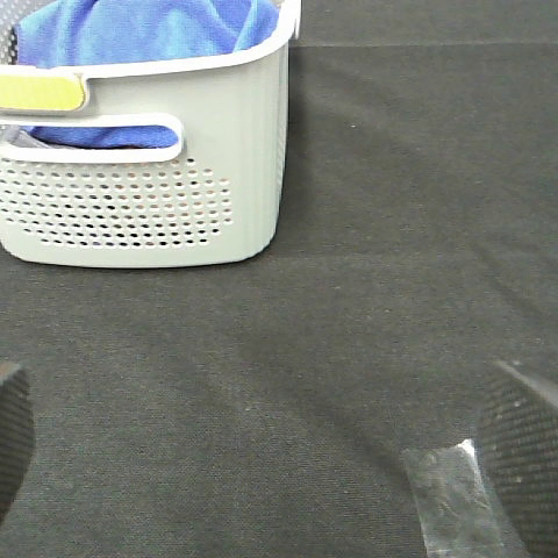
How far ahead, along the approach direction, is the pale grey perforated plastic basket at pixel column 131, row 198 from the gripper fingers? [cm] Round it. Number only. 30
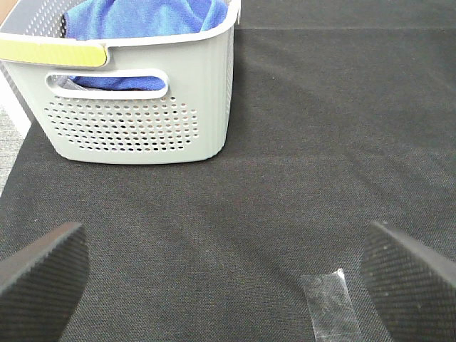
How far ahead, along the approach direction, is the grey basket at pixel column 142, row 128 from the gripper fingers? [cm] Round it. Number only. 31
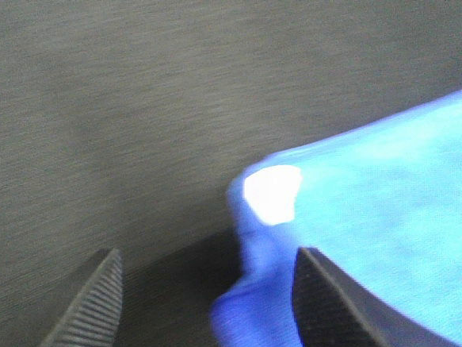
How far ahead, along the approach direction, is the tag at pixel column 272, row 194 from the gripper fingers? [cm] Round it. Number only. 9
